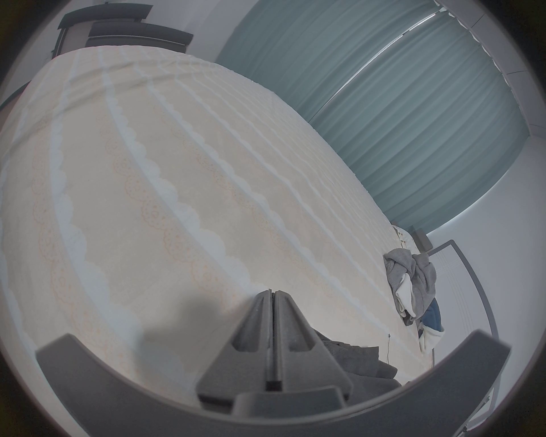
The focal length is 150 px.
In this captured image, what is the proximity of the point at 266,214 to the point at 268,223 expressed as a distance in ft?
0.038

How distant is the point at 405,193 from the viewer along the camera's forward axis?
1130 millimetres

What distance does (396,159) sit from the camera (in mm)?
1048

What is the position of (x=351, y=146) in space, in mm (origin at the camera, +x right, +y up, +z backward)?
(747, 680, -1200)

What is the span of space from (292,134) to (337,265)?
1.359 feet

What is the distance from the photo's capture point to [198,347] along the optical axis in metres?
0.065

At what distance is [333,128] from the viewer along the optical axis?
1.205 m

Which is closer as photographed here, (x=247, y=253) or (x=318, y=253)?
(x=247, y=253)

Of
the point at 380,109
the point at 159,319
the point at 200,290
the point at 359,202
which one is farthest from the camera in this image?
the point at 380,109

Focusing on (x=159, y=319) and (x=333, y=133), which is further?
(x=333, y=133)

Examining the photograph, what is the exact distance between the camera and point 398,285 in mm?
298

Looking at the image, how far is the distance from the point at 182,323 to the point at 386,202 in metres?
1.711

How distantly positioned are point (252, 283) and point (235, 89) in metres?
0.566

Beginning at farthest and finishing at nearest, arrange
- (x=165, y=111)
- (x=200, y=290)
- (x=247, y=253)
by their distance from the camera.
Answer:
1. (x=165, y=111)
2. (x=247, y=253)
3. (x=200, y=290)

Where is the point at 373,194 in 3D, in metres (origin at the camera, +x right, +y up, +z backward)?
(1.016, 0.240, -1.292)

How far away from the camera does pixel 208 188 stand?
13.1cm

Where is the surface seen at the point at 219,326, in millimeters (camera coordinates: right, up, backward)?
(-34, -70, -79)

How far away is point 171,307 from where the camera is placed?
0.227ft

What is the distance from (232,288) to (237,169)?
13.3 cm

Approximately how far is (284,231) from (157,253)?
123 mm

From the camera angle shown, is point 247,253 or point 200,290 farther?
point 247,253

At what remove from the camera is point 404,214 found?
3.968 ft

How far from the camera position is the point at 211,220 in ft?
0.384
